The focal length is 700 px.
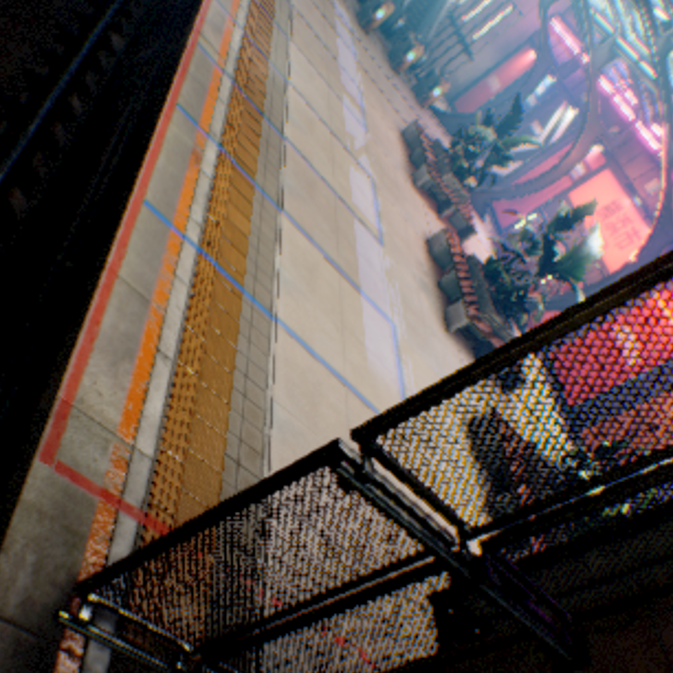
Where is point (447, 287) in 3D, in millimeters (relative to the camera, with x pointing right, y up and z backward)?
(2540, 1092, -18039)

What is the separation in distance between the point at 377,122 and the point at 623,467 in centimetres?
2022

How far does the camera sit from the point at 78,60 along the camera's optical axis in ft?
36.1

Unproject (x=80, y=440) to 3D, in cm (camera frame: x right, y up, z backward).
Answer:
(-216, -88, -555)

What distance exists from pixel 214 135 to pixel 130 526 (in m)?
7.67

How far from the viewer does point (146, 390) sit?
6.63 meters

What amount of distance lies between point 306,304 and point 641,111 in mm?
20734

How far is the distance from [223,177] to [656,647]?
28.1ft

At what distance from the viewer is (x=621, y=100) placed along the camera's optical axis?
29102mm

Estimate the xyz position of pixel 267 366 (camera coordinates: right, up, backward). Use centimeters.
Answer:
(-94, -41, -886)

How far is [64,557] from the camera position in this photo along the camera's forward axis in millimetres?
4796

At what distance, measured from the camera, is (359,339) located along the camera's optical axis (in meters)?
11.9

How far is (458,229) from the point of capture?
23.7 m

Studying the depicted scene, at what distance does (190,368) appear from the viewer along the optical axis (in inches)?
292

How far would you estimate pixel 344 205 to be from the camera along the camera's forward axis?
15254mm

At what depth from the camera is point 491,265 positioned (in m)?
18.5

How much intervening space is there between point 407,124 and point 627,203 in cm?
806

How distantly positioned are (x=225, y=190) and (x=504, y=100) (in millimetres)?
29407
